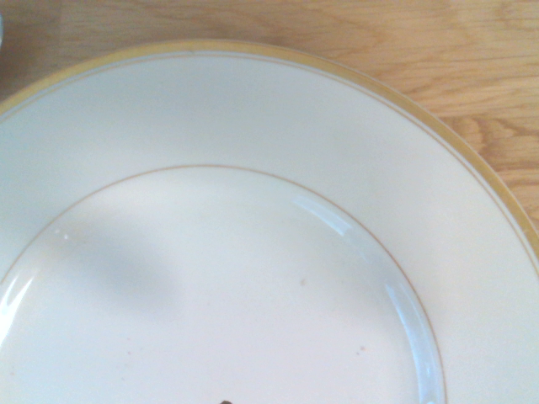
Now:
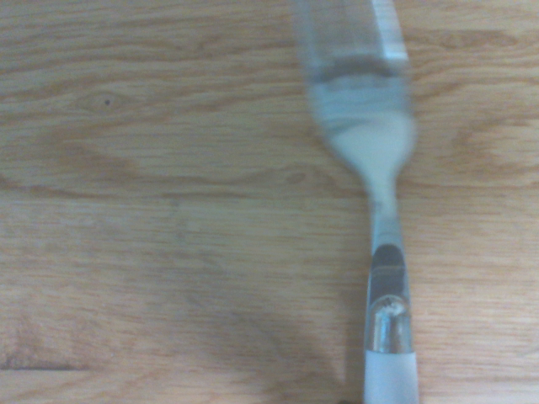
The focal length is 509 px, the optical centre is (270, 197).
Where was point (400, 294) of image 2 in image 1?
out of view
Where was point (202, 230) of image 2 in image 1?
out of view
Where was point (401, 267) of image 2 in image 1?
out of view
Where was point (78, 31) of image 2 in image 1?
out of view
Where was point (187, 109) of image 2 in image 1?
out of view
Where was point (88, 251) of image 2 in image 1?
out of view
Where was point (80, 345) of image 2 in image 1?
out of view
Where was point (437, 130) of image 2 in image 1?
out of view
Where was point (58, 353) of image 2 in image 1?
out of view
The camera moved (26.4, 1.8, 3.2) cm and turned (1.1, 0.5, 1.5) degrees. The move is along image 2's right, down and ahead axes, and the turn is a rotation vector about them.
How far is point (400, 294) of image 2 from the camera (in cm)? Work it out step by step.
Match in image 1: out of view, so can't triangulate
Depth ≈ 14.4 cm
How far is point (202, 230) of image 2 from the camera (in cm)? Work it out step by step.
Match in image 1: out of view, so can't triangulate
Depth ≈ 15.2 cm
